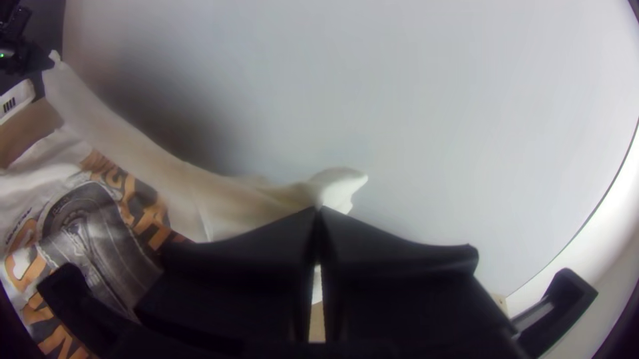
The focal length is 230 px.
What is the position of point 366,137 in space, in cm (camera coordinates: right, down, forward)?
(6.8, -2.1, 33.2)

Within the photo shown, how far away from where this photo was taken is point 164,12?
294 millimetres

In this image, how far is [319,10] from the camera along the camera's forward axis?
0.261 m

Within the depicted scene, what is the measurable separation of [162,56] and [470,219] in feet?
2.204

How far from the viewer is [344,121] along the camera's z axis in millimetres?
328

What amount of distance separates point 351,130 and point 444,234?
279 mm

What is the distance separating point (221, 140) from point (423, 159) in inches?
13.69

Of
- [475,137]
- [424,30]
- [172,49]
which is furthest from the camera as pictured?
[172,49]

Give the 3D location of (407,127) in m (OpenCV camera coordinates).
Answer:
(0.125, -0.036, 0.309)

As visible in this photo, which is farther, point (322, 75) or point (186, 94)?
point (186, 94)

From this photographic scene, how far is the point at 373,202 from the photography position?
0.381 meters

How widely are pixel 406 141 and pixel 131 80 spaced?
0.597 meters

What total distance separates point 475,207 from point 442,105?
0.681ft

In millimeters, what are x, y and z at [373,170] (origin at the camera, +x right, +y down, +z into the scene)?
(84, 28, 353)

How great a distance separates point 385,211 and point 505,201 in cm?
23.9

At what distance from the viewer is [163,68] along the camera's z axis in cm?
35.4

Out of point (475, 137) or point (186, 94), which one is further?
point (186, 94)

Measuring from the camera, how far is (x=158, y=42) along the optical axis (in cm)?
32.9

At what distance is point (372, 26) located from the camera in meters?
0.256

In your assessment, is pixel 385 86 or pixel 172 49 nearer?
pixel 385 86

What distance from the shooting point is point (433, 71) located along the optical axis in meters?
0.264

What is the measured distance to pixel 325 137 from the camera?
0.347 m

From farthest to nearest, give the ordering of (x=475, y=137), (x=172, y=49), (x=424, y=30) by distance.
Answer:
(x=172, y=49)
(x=475, y=137)
(x=424, y=30)
